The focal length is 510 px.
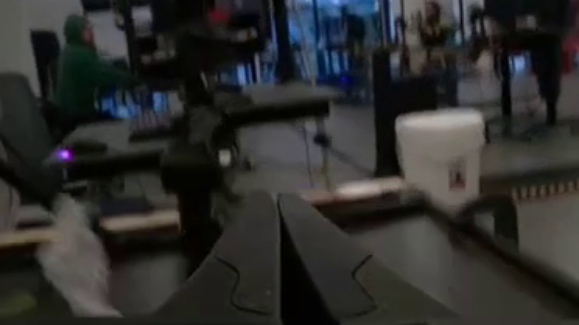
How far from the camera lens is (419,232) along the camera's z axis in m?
0.759

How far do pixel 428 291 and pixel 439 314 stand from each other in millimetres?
571

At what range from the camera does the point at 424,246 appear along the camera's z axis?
28.09 inches

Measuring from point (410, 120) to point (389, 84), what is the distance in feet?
2.681

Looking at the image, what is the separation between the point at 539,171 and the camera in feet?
12.047

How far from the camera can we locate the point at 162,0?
2.194ft

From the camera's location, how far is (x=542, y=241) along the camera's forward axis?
2.688 meters

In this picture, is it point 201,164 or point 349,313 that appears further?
point 201,164

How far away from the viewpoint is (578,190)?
10.801 feet

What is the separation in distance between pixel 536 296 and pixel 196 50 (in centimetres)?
47.6

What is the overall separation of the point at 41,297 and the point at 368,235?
0.457 m

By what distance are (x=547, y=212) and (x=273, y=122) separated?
7.552 ft

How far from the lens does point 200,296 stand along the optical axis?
2.48 inches

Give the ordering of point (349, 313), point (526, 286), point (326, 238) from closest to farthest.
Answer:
1. point (349, 313)
2. point (326, 238)
3. point (526, 286)

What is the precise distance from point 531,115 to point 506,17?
3.229 ft

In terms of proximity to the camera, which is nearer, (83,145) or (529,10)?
(83,145)

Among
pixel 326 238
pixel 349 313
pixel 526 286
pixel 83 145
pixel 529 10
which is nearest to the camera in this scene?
pixel 349 313

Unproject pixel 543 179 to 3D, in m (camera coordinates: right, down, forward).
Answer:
(1.646, 0.103, 3.533)

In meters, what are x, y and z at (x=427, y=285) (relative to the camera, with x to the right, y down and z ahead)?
(0.156, 0.141, 0.618)

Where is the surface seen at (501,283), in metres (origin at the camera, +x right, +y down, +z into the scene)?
(0.235, 0.135, 0.610)

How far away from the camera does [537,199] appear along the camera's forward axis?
3199 mm

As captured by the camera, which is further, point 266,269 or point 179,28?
point 179,28

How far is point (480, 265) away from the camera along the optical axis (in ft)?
2.158
